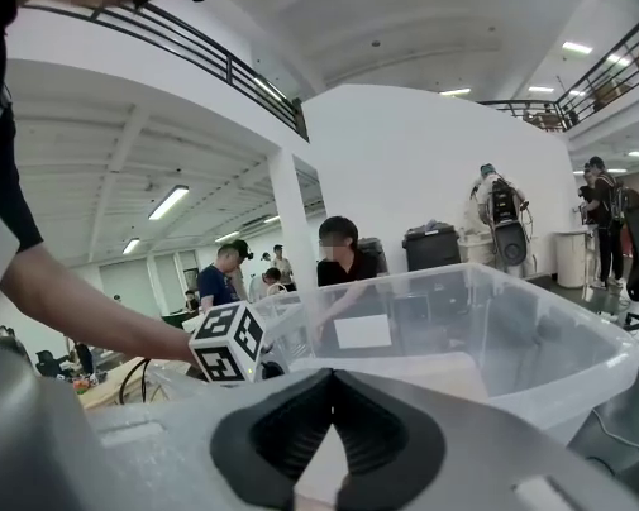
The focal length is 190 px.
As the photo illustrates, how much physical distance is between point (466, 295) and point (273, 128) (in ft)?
8.19

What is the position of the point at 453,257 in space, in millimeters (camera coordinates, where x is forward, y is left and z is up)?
(1712, -1374, 7)

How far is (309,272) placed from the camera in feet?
7.23

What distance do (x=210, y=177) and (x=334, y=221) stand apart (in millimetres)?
2767

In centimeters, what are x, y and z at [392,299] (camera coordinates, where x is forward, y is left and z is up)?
(45.8, -18.8, -11.0)

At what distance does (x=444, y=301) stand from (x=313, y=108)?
12.137 feet

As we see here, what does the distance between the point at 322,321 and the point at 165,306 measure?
6.45 metres

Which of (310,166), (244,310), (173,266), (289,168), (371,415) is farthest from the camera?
(173,266)

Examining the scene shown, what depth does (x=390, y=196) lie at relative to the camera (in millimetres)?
2575

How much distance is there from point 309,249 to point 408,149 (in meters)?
2.00

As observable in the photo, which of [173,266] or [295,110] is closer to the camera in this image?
[295,110]

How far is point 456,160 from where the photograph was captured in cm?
218.3

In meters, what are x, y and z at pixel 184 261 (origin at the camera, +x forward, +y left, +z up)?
(5.325, 4.210, -0.094)

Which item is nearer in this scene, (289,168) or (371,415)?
(371,415)

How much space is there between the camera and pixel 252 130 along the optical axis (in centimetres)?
174.0

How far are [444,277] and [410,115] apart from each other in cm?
307.0

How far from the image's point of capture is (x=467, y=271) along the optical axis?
38.1cm

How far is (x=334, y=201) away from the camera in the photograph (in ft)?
9.55

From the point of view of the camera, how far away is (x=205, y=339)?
0.20 m

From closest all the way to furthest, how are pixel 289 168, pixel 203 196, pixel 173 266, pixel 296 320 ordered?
pixel 296 320 → pixel 289 168 → pixel 203 196 → pixel 173 266

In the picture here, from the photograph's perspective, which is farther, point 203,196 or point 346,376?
point 203,196

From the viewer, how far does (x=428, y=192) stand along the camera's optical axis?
7.775 ft

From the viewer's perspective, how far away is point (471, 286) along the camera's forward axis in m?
0.37
